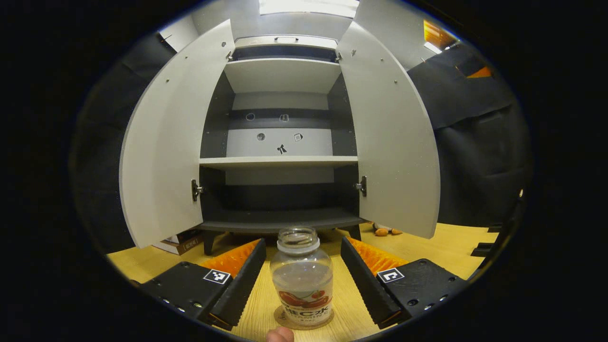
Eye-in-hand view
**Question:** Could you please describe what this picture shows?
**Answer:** A fisheye view shows a gripper with black and orange jaws around a clear, open-topped bottle, in front of a cabinet with both doors open.

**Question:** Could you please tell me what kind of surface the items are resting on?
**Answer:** A light wood-coloured surface

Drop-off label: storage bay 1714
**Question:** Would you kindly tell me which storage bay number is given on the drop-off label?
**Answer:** The label gives storage bay 1714.

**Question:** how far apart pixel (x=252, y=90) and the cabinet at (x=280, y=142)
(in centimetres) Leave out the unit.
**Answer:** 33.5

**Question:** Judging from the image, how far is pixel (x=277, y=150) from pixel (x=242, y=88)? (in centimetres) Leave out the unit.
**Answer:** 39.1

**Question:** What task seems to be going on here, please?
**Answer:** Probably grasping a clear bottle

